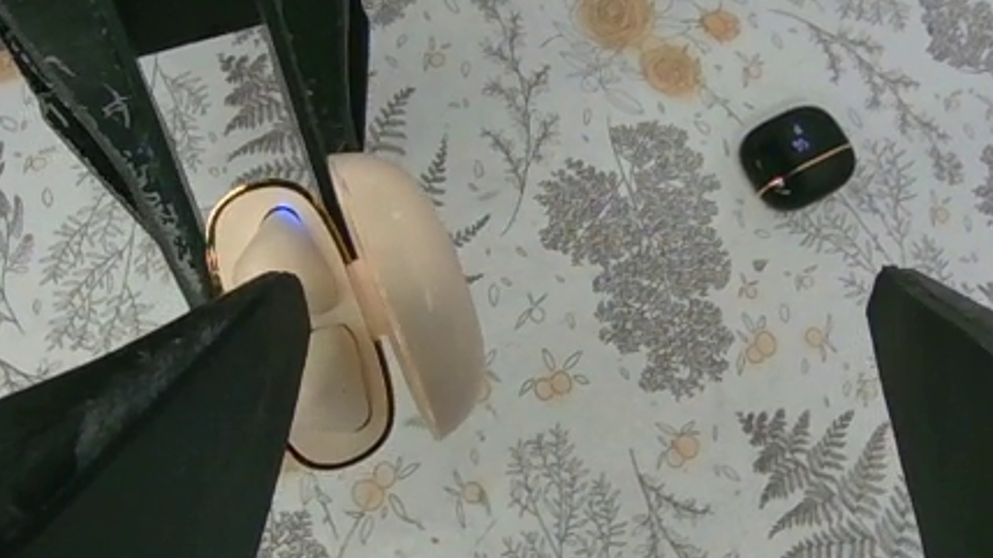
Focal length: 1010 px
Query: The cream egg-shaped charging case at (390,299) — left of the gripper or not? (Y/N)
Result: Y.
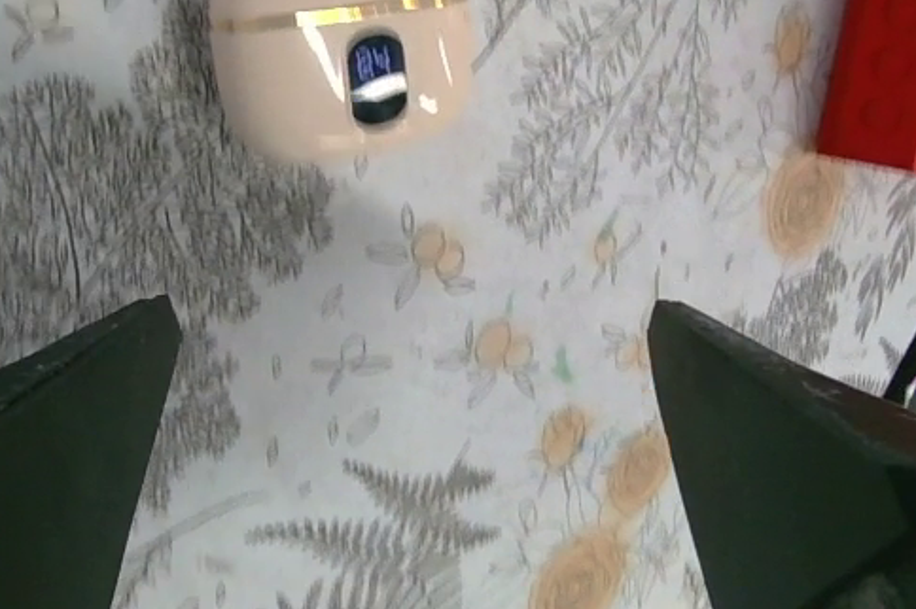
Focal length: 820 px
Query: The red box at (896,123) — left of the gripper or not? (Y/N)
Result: N.
